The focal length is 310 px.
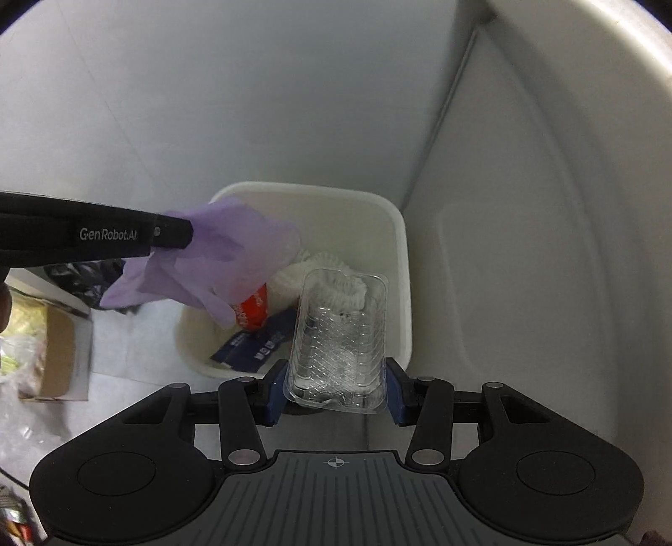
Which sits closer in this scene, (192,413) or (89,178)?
(192,413)

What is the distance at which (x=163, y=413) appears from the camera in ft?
0.24

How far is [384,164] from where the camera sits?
0.31 metres

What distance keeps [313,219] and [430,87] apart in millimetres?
190

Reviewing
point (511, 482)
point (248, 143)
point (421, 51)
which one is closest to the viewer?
point (511, 482)

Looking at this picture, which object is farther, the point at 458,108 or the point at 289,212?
the point at 289,212

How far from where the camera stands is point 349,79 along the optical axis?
0.21 meters

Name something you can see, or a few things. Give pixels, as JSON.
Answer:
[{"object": "cardboard box", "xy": [59, 353]}, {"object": "dark blue packet", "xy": [252, 349]}, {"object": "clear plastic tray", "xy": [340, 336]}]

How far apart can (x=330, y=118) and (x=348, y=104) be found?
0.02m

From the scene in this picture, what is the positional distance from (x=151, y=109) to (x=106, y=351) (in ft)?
2.22

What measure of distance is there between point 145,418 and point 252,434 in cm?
3.3

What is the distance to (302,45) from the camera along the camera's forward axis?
0.18 metres

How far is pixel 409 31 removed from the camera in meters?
0.17

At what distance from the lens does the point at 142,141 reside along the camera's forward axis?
263mm

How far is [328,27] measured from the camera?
0.548ft

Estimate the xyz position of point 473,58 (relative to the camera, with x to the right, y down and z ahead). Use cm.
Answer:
(10.5, -18.0, 17.7)

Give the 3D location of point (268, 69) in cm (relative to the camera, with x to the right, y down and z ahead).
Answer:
(-5.7, -17.9, 20.3)

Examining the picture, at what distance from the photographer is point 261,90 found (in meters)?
0.22
